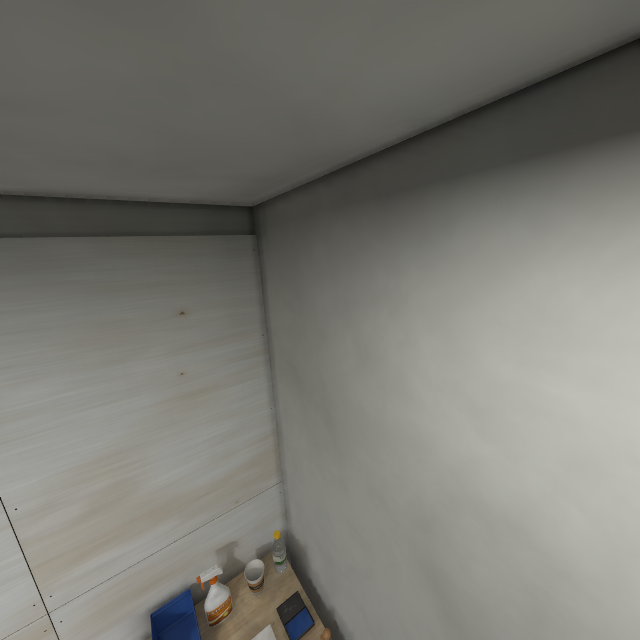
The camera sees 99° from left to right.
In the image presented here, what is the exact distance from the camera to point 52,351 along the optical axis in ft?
2.692

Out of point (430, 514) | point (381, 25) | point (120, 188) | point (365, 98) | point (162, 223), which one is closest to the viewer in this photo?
point (381, 25)

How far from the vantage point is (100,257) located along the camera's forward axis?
2.781 ft

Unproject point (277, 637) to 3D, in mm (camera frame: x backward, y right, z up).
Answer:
(-1110, -173, -1290)

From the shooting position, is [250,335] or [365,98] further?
[250,335]

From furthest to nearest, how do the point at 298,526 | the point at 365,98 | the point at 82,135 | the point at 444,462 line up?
the point at 298,526 → the point at 444,462 → the point at 82,135 → the point at 365,98

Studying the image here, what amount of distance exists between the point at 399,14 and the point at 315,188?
0.531 metres

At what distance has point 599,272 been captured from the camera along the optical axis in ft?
1.079

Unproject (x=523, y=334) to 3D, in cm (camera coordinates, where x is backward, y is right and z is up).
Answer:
(-40.6, 30.2, -2.2)

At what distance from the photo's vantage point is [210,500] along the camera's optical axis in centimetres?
119.9

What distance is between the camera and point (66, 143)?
44.2 centimetres

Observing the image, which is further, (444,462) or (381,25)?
(444,462)

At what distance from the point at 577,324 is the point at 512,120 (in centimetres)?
28.6

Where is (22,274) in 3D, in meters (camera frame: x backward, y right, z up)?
(-0.758, -0.825, 0.126)

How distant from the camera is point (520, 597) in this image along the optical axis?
0.484 meters

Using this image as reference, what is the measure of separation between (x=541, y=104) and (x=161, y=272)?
3.383 ft

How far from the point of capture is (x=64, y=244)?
0.796 metres

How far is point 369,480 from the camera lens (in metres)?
0.790

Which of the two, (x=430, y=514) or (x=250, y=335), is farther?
(x=250, y=335)

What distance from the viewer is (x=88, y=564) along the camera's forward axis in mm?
969

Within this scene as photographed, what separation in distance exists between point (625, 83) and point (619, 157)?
2.83 inches

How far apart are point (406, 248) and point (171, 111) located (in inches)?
17.07

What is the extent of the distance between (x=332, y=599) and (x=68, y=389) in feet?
4.341
